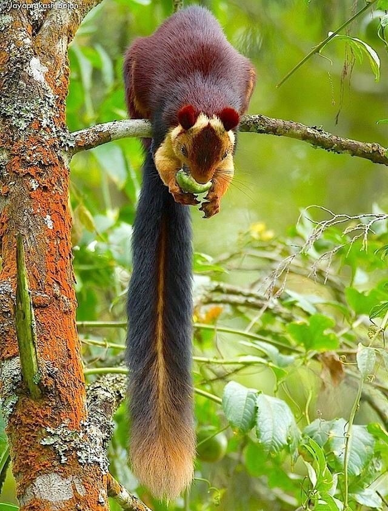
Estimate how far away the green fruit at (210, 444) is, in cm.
807.7
